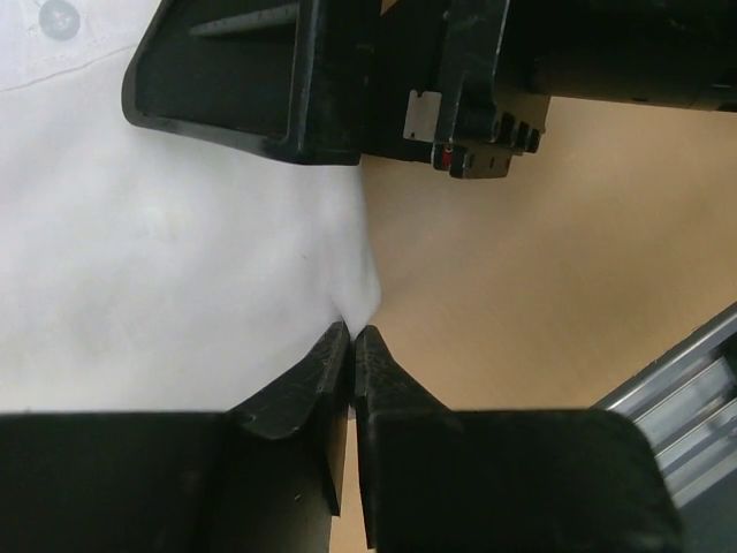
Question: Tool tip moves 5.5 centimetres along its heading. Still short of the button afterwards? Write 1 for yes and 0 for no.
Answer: 1

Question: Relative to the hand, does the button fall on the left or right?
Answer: left

